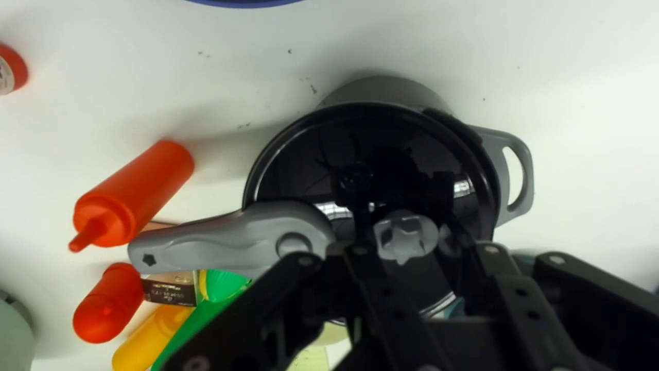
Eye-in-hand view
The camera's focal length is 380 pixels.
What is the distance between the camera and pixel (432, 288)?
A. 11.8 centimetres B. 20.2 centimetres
B. 20.2 centimetres
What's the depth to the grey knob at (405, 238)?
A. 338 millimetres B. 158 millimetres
B. 158 millimetres
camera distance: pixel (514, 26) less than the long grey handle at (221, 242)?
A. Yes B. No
B. No
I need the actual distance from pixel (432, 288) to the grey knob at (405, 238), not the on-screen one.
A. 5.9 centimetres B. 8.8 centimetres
A. 5.9 centimetres
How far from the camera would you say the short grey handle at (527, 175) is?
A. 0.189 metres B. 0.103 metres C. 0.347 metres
A. 0.189 metres
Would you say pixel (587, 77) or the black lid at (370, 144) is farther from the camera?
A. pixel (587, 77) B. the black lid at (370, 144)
A. pixel (587, 77)
